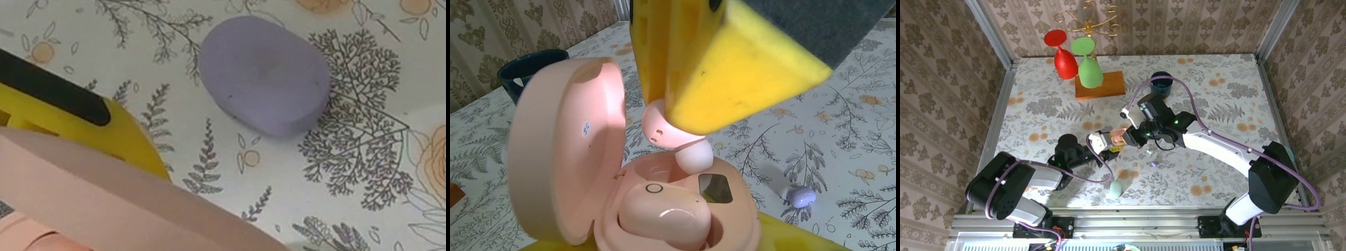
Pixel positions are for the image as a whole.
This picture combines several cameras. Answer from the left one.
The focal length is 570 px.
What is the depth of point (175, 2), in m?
0.29
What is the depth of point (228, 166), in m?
0.26
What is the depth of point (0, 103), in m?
0.11
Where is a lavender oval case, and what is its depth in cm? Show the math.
Pixel: (265, 77)
Edges: (202, 42), (324, 109)
Size in the image = sqrt((324 - 202)^2 + (109 - 42)^2) = 139 px
Actual size: about 6.0 cm
Distance = focal length * actual size / size in the image = 570 * 6.0 / 139 = 24.6 cm
